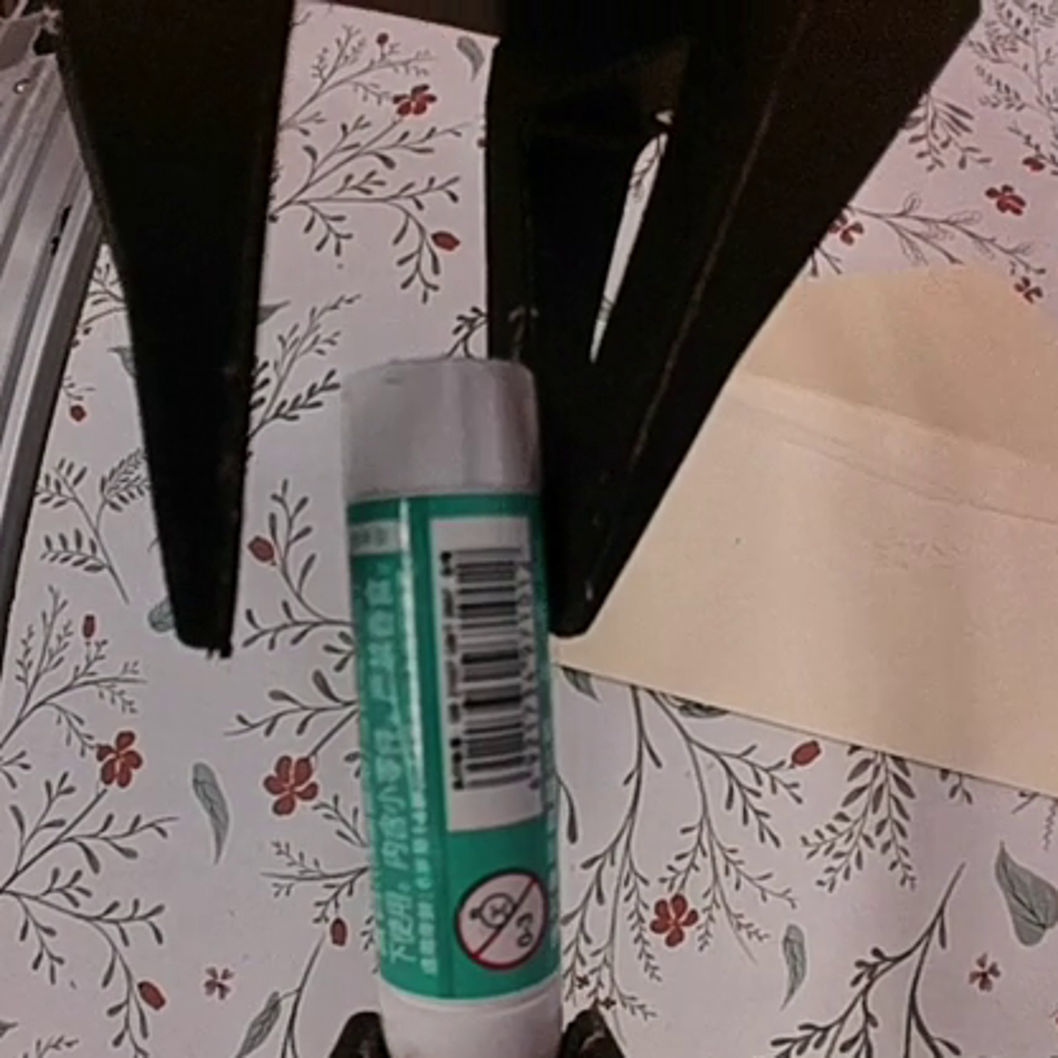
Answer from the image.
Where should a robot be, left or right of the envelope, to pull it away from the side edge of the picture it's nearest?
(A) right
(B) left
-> (B) left
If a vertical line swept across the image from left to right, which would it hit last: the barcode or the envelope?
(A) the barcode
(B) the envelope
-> (B) the envelope
